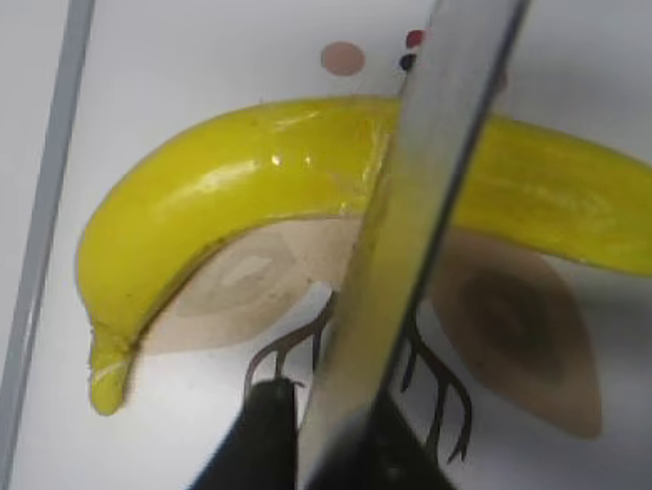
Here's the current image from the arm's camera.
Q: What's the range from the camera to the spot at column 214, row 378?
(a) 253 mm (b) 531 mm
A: a
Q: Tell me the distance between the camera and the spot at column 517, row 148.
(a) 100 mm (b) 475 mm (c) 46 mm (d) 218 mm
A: d
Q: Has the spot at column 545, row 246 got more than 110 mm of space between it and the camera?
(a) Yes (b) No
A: a
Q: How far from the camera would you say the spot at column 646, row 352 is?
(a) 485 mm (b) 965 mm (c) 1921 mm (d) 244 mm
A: d
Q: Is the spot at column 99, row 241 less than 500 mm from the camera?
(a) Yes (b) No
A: a
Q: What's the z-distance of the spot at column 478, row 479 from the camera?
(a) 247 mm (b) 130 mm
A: a
